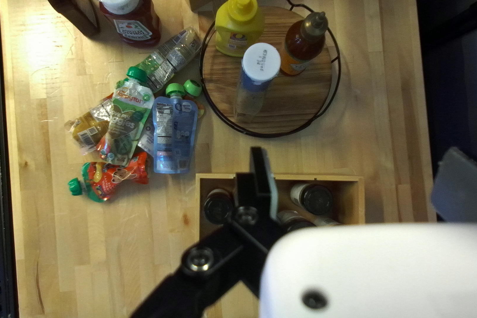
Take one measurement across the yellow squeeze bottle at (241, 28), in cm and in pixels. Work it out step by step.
Actual span: about 7.3 cm
Opposite edges: (214, 28), (263, 28)
Span in the image = 263 - 214 = 49 px
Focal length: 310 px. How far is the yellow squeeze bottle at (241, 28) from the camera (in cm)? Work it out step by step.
Distance from the camera = focal length * actual span / span in the image = 310 * 7.3 / 49 = 46.2 cm
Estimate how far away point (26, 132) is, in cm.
54.9
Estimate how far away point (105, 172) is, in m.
0.521
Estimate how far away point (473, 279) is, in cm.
6.9
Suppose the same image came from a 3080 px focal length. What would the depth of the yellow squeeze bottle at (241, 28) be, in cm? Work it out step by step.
Distance from the camera = focal length * actual span / span in the image = 3080 * 7.3 / 49 = 458.9 cm
